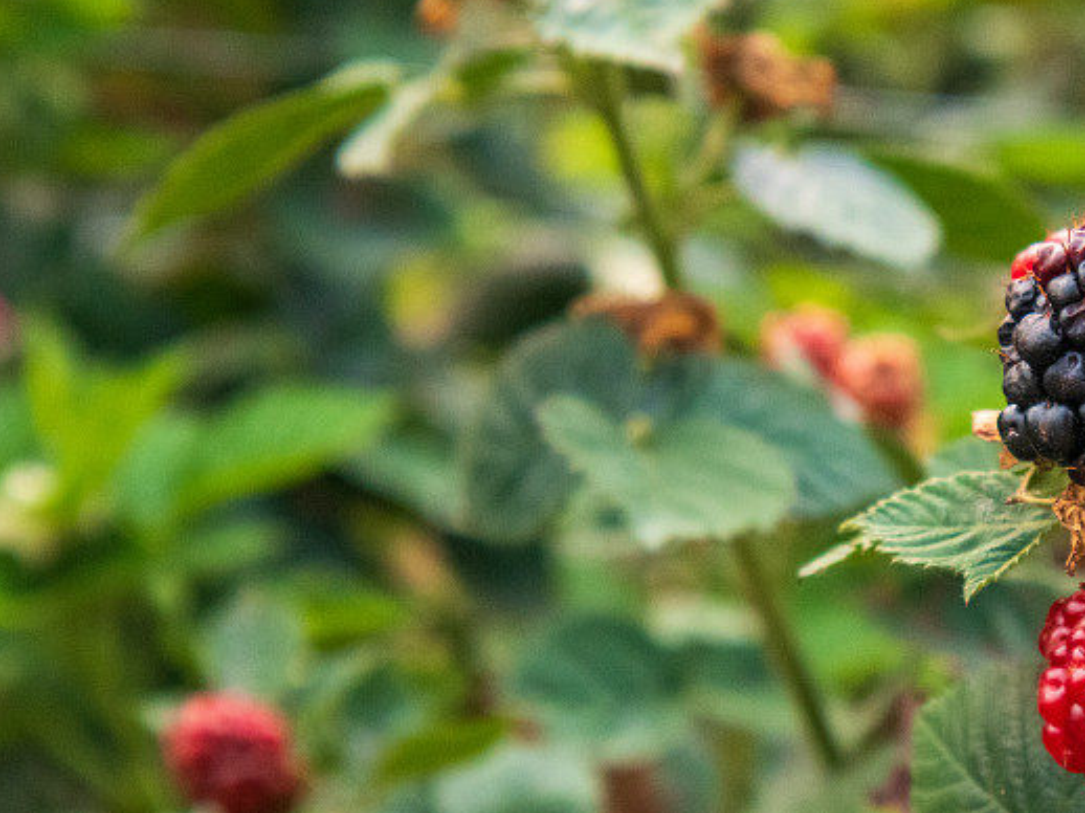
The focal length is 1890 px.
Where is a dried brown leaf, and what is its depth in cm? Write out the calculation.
Position in the image: (658, 321)
Edge pixels: (574, 304), (719, 334)
Size in pixels = √((719 − 574)² + (334 − 304)²) = 148 px
Real size ≈ 2.1 cm
Distance from the camera = focal length × real size ÷ size in pixels = 1890 × 2.1 ÷ 148 = 26.8 cm
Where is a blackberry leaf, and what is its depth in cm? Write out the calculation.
Position in the image: (956, 526)
Edge pixels: (843, 526), (1056, 524)
Size in pixels = √((1056 − 843)² + (526 − 524)²) = 213 px
Real size ≈ 2.0 cm
Distance from the camera = focal length × real size ÷ size in pixels = 1890 × 2.0 ÷ 213 = 17.7 cm
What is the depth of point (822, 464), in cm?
25.0
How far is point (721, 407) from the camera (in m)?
0.260
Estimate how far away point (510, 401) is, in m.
0.261
